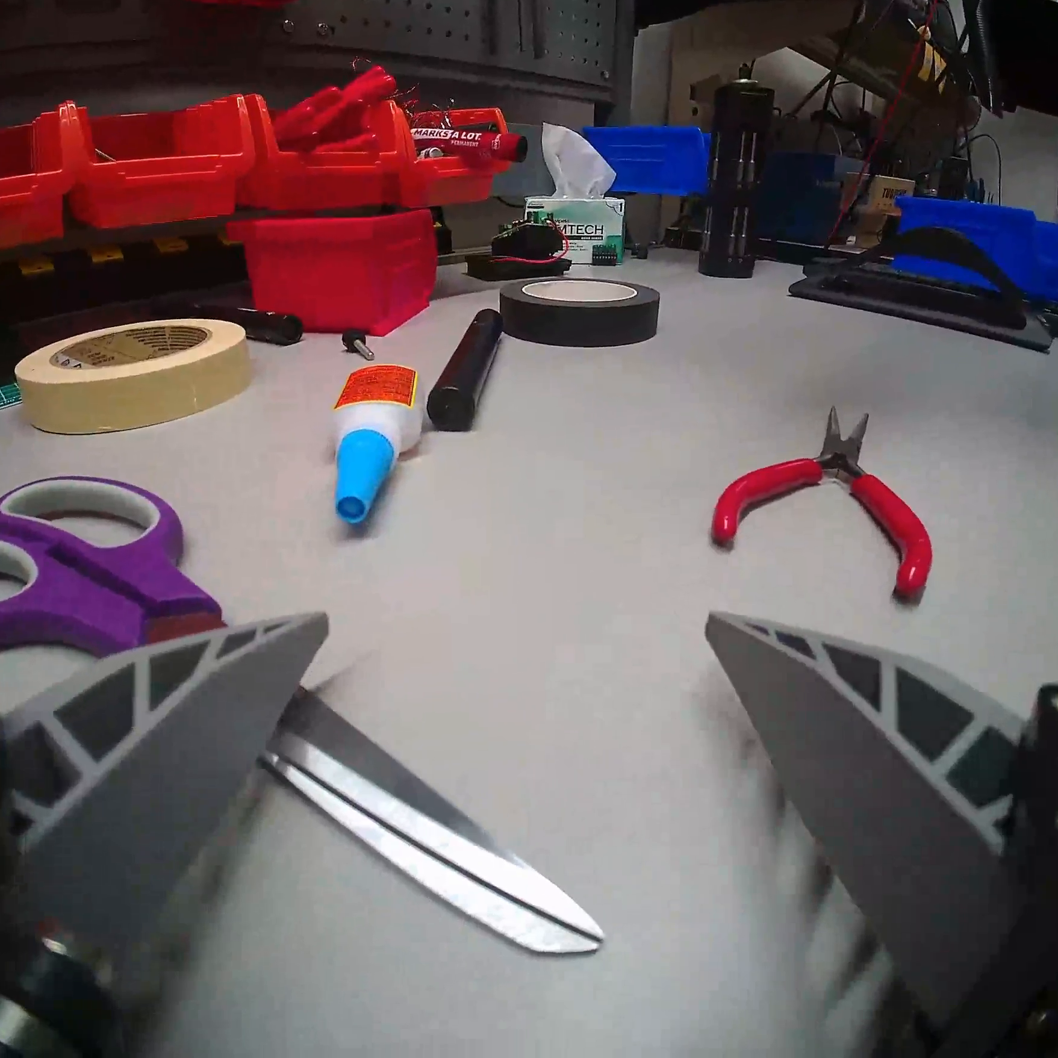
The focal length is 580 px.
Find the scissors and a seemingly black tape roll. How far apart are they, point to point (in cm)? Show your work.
Scissors: pixel (96, 599), depth ≈ 13.0 cm
Seemingly black tape roll: pixel (577, 313), depth ≈ 36.0 cm
Offset across the image ≈ 18.9 cm
Depth offset = 36.0 - 13.0 = 23.0 cm
Total distance = √(offset across the image² + depth offset²) = √(18.9² + 23.0²) = 29.8 cm
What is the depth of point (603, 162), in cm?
70.9
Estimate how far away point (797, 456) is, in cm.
22.9
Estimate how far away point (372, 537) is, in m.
0.176
